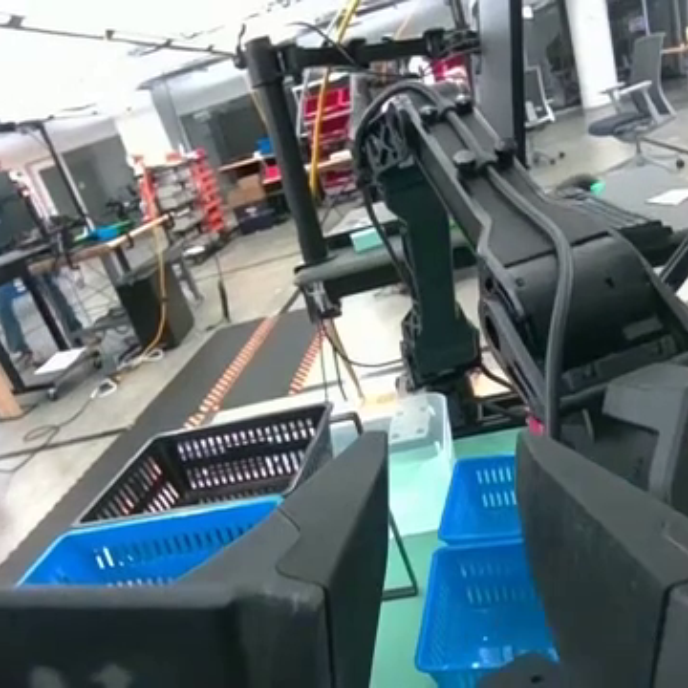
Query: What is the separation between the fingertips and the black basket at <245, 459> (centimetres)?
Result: 39.1 centimetres
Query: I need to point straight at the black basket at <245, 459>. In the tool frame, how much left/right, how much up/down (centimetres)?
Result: 12.8 centimetres left, 18.5 centimetres down
